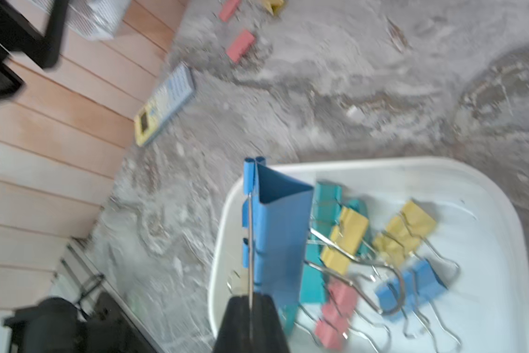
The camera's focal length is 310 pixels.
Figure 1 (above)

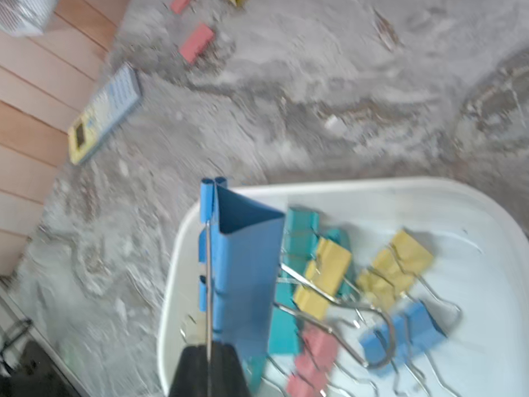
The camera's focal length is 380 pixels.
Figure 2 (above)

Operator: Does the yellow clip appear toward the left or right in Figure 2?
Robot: Right.
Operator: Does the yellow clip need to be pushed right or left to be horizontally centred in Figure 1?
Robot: Left.
